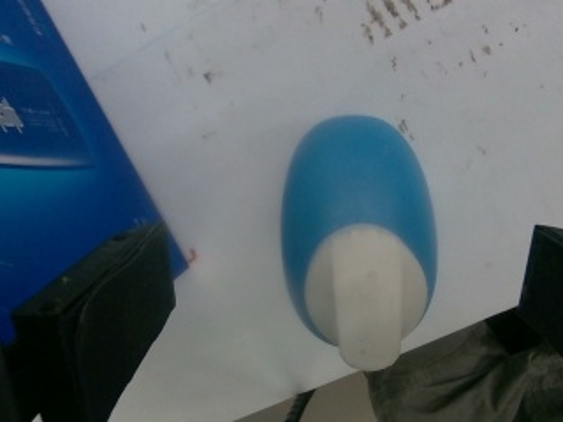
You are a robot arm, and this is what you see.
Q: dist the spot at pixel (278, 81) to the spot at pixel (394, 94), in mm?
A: 83
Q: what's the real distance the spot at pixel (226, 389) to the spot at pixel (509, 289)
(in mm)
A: 244
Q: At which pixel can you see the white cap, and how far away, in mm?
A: (363, 298), 92 millimetres
